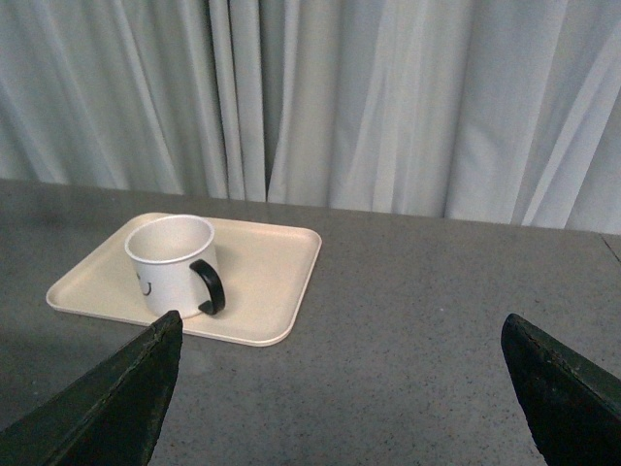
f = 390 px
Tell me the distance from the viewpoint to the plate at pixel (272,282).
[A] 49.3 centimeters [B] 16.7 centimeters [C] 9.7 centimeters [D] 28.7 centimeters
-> A
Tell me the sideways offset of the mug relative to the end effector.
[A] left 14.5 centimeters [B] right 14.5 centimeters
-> A
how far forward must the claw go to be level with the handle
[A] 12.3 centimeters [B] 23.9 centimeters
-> B
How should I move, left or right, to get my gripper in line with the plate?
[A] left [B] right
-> A
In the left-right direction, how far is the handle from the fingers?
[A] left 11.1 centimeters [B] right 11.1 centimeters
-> A
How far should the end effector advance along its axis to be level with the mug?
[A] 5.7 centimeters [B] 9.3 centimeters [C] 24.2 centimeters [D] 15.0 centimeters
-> C
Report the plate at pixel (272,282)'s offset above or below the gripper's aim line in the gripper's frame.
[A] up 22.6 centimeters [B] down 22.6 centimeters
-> B
